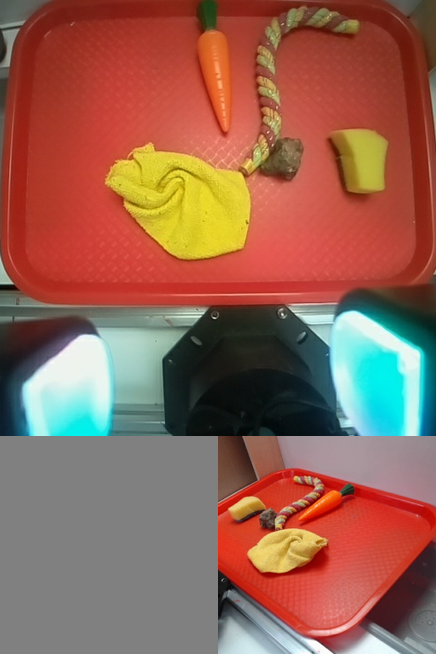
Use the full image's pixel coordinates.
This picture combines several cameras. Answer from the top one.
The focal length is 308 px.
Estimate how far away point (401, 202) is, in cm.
28.9
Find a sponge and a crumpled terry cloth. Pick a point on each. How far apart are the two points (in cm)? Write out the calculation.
Sponge: at (362, 160), depth ≈ 25.9 cm
Crumpled terry cloth: at (186, 202), depth ≈ 26.7 cm
Gap across the image ≈ 15.5 cm
Depth gap = 26.7 − 25.9 = 0.8 cm
Straight-line distance = √(gap across the image² + depth gap²) = √(15.5² + 0.8²) = 15.5 cm
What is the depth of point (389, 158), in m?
0.29
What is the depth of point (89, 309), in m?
0.27
